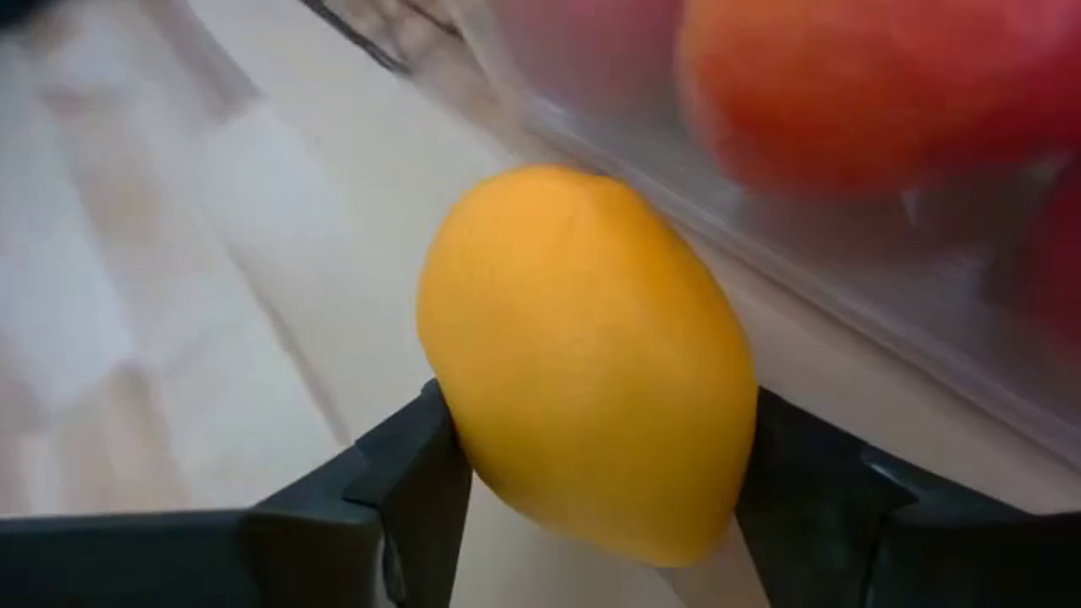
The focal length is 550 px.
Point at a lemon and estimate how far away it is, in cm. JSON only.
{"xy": [583, 340], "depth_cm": 7.5}
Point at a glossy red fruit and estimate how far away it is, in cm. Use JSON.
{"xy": [853, 93], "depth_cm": 7.9}
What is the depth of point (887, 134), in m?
0.08
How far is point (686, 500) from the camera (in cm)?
7.8
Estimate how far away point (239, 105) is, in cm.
23.2
